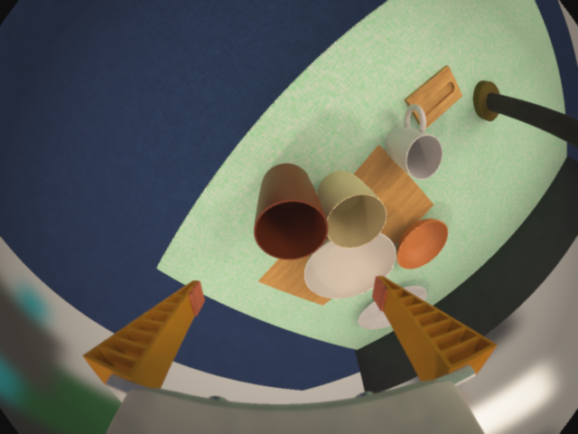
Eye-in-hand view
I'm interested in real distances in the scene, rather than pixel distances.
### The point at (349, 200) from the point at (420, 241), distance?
About 25 cm.

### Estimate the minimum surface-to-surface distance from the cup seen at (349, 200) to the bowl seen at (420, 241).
About 12 cm.

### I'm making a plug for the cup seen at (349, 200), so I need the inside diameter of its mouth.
About 9 cm.

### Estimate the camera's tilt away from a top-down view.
About 33 degrees.

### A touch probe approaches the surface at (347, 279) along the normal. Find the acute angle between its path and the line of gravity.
About 37 degrees.

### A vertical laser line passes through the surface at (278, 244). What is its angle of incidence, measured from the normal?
About 90 degrees.

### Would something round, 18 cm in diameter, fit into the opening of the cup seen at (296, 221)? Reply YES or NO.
NO.

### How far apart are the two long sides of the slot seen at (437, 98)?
About 2 cm.

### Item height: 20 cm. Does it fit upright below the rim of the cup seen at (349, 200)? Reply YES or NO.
NO.

